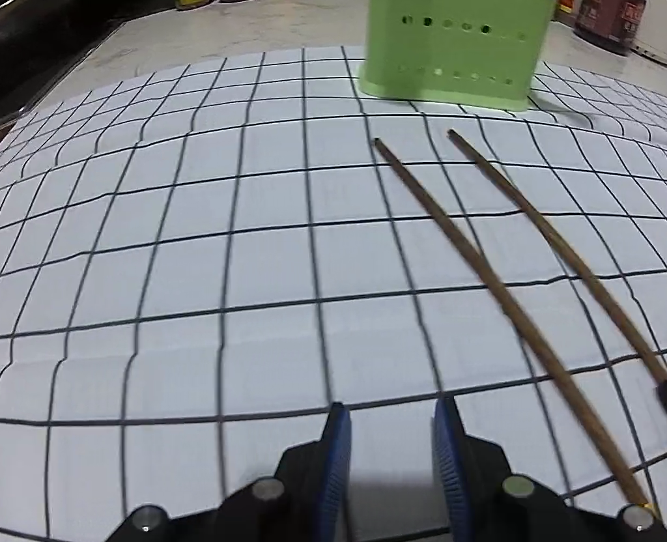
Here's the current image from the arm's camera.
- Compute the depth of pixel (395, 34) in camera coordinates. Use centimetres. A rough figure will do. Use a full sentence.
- Relative to the camera, pixel (395, 34) sits at a depth of 25 centimetres.
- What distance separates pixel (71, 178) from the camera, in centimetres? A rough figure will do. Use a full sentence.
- Pixel (71, 178) lies at roughly 23 centimetres from the camera.
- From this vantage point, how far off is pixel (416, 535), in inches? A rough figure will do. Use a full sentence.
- From the lens, pixel (416, 535) is about 4 inches away.
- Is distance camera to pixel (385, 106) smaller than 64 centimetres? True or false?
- true
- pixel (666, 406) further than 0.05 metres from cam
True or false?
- true
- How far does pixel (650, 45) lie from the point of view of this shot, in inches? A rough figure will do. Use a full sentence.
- In this image, the depth of pixel (650, 45) is roughly 21 inches.
